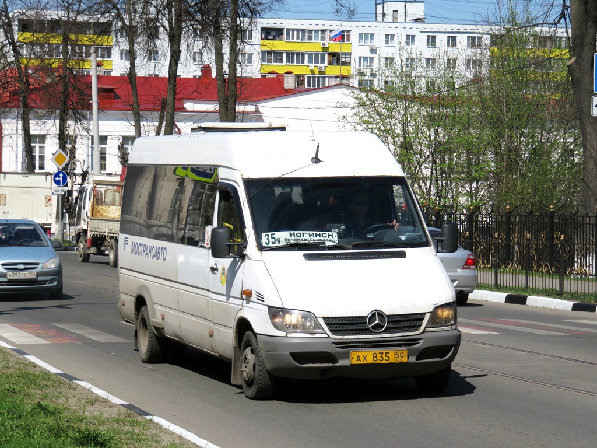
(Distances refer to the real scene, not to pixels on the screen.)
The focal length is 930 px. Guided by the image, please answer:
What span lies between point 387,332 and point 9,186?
1598 inches

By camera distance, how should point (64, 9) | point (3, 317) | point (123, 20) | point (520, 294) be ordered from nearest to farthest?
point (3, 317)
point (520, 294)
point (123, 20)
point (64, 9)

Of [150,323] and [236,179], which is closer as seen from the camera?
[236,179]

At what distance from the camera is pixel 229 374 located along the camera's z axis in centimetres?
966

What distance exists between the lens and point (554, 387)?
877cm

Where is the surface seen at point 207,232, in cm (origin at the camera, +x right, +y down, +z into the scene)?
(-87, 8, 893)

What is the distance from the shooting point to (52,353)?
1136 cm

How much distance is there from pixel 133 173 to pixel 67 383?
3760 millimetres

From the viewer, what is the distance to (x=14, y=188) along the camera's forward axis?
45500 mm

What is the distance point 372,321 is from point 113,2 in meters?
30.5

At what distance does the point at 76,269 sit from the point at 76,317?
13306mm

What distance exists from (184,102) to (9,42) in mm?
26692

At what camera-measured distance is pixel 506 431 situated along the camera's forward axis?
268 inches

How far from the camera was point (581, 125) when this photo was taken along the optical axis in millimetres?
23922

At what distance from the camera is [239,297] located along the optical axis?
8.10 m

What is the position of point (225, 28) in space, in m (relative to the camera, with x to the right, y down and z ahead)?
(-2.41, -6.45, 30.83)

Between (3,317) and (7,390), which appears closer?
(7,390)

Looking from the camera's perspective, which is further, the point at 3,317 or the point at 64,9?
the point at 64,9

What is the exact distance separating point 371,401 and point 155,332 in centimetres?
318

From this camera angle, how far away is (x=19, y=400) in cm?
742

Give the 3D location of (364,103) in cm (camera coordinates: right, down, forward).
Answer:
(254, -467, 3622)

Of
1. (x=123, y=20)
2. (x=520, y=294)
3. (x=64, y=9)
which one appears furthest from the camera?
(x=64, y=9)

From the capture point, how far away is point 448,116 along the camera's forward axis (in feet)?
119
